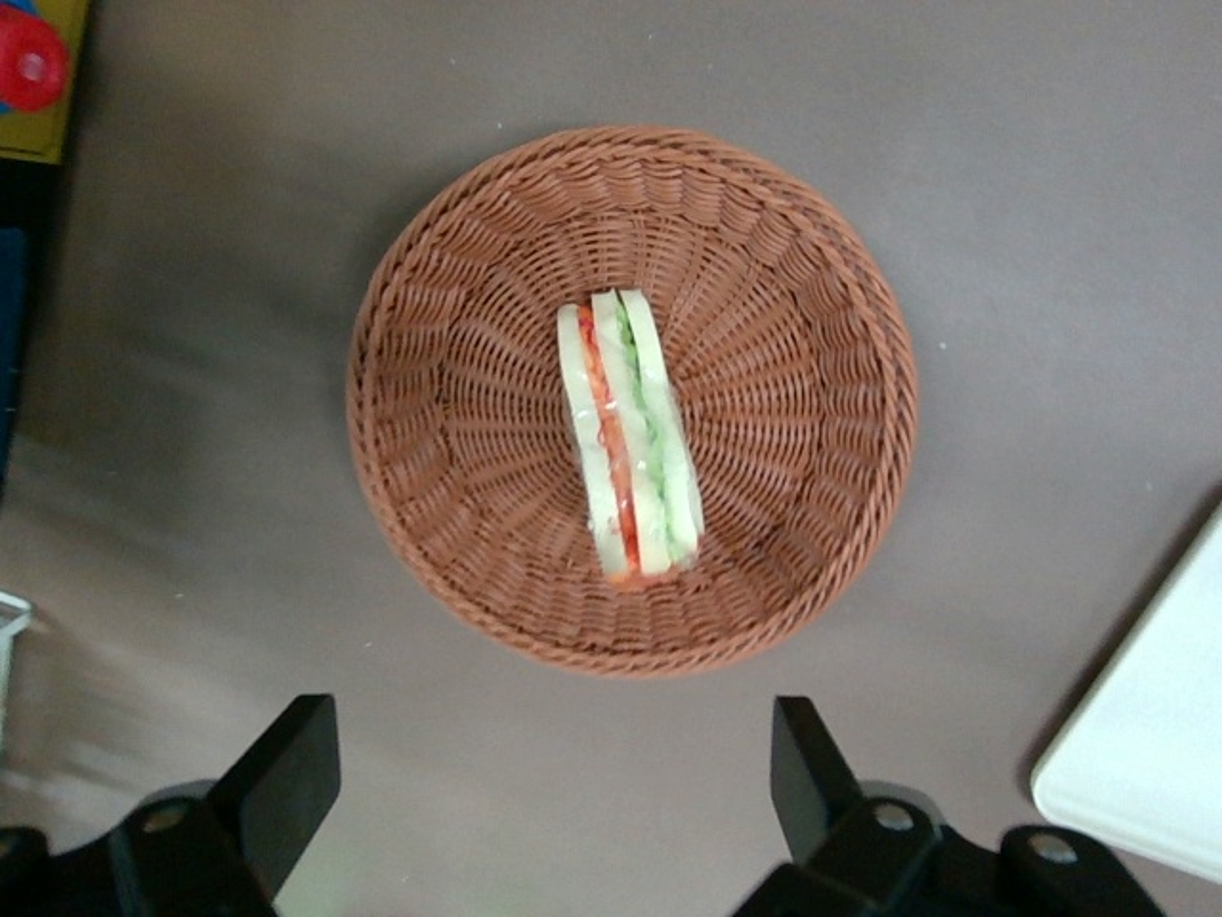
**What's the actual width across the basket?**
0.291 m

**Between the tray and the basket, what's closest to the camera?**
The basket

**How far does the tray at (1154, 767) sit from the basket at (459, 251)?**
0.532 m

